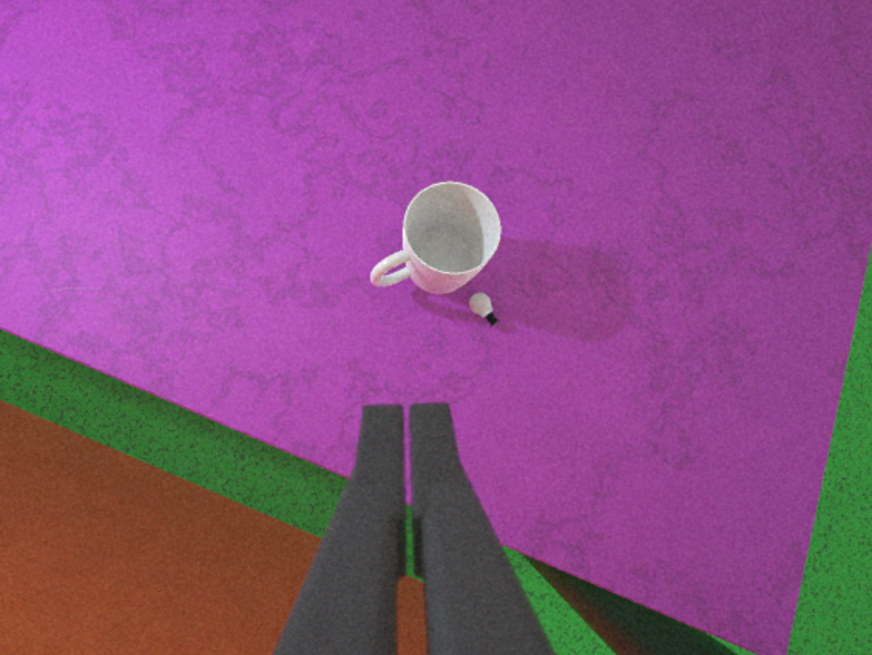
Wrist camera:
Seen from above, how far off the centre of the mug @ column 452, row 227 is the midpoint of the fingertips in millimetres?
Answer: 158
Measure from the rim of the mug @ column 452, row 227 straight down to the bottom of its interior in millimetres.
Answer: 86
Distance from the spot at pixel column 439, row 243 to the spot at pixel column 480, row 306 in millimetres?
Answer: 79
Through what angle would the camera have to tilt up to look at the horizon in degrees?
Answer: 78
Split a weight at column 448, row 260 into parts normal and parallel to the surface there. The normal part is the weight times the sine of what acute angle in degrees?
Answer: 90
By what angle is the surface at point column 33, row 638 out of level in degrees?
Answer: 90
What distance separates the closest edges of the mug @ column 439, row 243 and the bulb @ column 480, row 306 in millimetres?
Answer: 14
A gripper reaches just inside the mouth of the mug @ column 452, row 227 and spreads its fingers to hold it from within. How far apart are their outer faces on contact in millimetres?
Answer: 78
